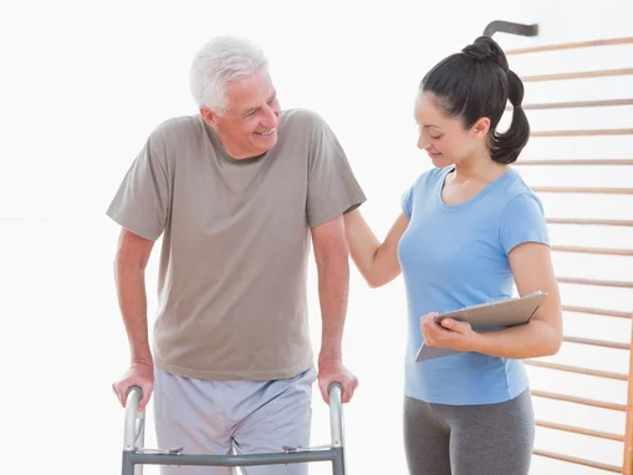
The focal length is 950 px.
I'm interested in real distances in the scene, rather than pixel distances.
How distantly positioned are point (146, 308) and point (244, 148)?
0.45m

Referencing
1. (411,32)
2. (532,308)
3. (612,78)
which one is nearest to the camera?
(532,308)

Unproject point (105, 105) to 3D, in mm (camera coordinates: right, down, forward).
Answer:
(-868, -544, 3925)

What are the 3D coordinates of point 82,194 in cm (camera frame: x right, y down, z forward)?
(-98, -18, 403)

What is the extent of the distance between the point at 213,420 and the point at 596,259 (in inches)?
86.9

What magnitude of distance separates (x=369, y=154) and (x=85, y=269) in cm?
145

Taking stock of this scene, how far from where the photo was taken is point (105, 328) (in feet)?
13.9

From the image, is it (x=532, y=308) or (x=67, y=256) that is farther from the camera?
(x=67, y=256)

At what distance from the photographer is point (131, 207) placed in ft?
6.93

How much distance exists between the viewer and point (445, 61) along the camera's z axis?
79.9 inches

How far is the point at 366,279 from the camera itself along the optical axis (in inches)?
93.6

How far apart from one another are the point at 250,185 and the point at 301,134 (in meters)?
0.16

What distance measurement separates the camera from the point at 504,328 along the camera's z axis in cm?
194

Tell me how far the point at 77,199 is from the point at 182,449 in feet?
7.25

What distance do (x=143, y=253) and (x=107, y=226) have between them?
2.19 m

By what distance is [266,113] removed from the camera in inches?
79.8

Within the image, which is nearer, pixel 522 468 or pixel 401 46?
pixel 522 468

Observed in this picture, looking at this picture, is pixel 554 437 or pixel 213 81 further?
pixel 554 437

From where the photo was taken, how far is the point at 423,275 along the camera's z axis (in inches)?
80.9

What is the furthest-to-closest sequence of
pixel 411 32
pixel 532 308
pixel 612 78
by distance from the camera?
pixel 411 32
pixel 612 78
pixel 532 308

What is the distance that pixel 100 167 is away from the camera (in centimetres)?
399

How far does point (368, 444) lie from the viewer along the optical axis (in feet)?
14.3

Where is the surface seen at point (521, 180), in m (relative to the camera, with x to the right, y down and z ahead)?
(0.44, -0.12, 2.04)
